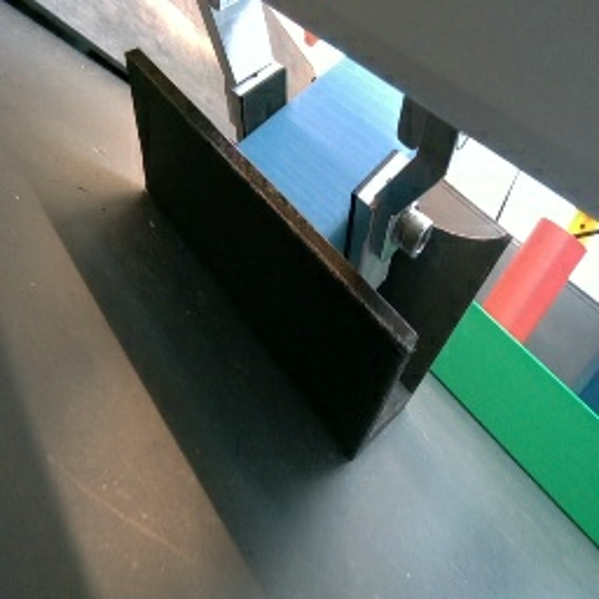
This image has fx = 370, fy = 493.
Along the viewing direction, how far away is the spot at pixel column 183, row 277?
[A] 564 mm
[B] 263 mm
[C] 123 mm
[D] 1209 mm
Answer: C
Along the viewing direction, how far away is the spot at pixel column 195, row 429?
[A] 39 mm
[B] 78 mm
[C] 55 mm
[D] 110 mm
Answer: B
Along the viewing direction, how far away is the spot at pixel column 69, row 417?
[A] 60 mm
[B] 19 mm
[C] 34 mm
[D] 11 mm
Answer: A
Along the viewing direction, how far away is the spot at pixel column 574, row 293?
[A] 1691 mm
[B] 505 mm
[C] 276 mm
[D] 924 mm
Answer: B
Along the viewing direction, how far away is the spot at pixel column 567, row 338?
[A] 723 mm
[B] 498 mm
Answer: B
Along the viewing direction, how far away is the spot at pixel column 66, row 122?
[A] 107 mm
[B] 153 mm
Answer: B
